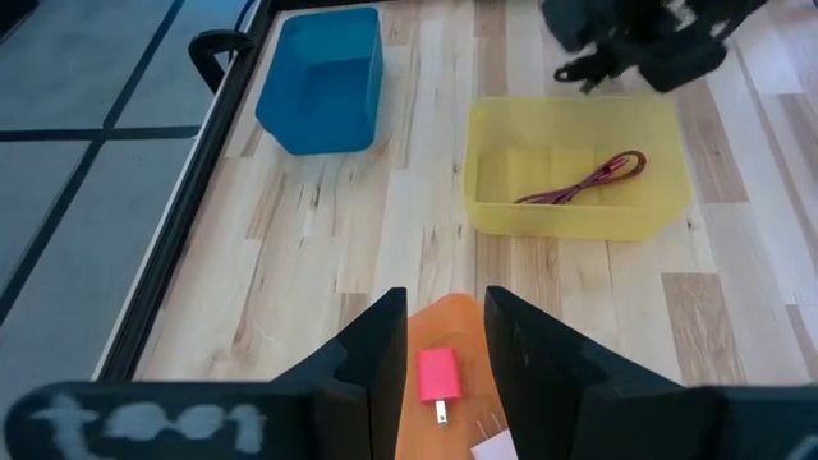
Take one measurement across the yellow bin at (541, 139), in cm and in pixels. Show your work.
True size ≈ 13.5 cm
Edge pixels: (577, 99), (577, 238)
Size in the image = 238 - 99 = 139 px
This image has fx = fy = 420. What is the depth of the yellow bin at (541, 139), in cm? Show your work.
Depth = focal length × true size / size in the image = 420 × 13.5 / 139 = 40.8 cm
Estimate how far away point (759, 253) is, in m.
0.365
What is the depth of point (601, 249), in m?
0.390
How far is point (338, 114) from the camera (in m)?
0.528
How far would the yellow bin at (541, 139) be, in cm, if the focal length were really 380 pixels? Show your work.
Depth = focal length × true size / size in the image = 380 × 13.5 / 139 = 36.9 cm
